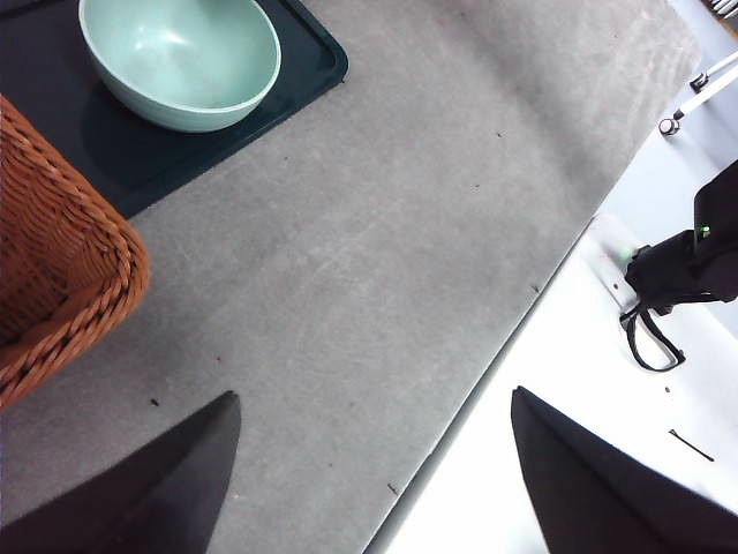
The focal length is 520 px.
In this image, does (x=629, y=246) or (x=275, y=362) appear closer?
(x=275, y=362)

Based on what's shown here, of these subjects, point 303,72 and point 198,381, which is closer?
point 198,381

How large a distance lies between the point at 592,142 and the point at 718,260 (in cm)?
21.3

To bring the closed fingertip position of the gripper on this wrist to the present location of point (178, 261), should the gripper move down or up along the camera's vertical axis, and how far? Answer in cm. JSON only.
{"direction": "up", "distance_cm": 4.0}

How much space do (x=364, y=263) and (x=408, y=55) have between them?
0.23 meters

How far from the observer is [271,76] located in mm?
346

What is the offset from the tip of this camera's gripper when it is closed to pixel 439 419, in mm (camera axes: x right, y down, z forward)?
(44, 73, 255)

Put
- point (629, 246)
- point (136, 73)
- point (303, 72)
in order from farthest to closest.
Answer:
point (629, 246) > point (303, 72) > point (136, 73)

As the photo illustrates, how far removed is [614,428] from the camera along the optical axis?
0.45m

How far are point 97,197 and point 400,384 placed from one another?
0.22m

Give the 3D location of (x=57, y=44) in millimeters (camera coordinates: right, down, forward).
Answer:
(-214, -156, 350)

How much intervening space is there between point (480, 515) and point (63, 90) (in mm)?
397

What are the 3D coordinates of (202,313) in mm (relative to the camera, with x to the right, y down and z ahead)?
(-111, 22, 331)

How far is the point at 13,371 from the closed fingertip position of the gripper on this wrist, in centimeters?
18.5

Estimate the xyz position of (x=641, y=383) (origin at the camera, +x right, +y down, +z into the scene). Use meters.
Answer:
(0.240, 0.096, 0.479)

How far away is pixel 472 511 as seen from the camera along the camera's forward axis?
0.36m

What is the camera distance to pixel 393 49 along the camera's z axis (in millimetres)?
494

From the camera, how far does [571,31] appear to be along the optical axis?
64.4 centimetres

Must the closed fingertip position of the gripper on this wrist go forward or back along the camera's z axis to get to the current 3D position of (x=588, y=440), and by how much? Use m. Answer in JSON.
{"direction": "back", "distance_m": 0.029}

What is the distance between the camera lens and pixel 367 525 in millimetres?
329

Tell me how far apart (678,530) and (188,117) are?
1.056ft

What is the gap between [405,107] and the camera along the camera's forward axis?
0.47m

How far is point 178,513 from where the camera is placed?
3.63 inches

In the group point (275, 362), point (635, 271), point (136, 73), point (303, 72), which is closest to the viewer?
point (275, 362)

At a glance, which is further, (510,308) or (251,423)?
(510,308)

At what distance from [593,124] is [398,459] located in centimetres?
44.5

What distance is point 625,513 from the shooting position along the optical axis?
0.07 metres
